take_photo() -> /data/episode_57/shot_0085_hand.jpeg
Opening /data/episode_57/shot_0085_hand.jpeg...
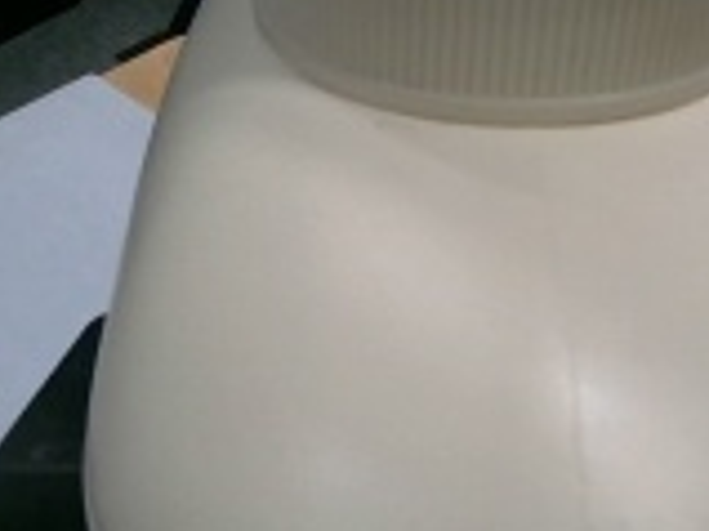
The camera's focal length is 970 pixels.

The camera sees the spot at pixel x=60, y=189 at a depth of 47.4 centimetres.
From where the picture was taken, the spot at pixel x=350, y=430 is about 6.0 centimetres away.
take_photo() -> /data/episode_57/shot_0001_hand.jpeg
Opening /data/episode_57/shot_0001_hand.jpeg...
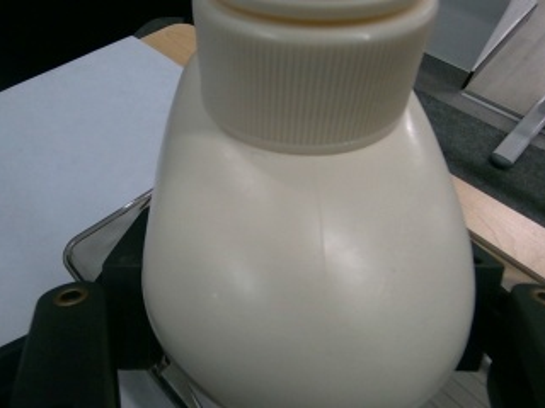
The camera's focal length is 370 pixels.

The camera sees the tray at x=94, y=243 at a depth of 17.3 centimetres.
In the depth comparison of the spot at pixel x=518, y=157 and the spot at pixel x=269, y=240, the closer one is the spot at pixel x=269, y=240.
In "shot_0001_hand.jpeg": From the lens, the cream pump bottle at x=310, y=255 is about 6.1 centimetres away.
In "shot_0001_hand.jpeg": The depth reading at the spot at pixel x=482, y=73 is 153.8 centimetres.
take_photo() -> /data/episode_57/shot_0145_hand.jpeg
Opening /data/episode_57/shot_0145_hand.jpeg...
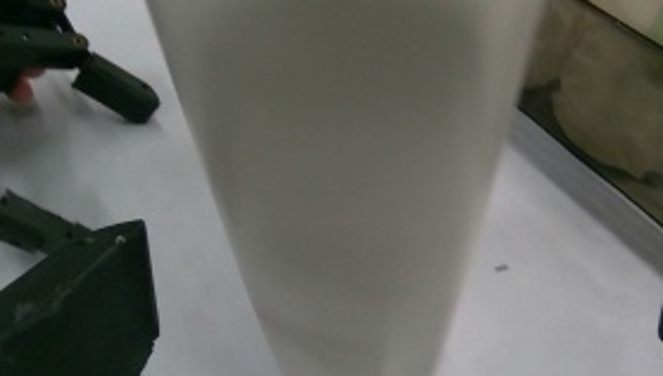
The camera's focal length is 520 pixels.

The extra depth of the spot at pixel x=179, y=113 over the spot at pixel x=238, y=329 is 7.7 centimetres.
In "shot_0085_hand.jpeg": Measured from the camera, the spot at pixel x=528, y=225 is 6.7 centimetres away.
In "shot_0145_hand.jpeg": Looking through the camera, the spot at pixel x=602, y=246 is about 22.6 centimetres away.
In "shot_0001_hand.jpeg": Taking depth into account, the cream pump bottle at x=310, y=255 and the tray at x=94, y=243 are 14.5 centimetres apart.
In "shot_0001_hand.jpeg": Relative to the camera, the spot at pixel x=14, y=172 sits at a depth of 28.8 centimetres.
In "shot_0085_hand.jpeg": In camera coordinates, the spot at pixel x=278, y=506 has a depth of 6.0 centimetres.
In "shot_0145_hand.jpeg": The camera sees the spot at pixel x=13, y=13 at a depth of 25.2 centimetres.
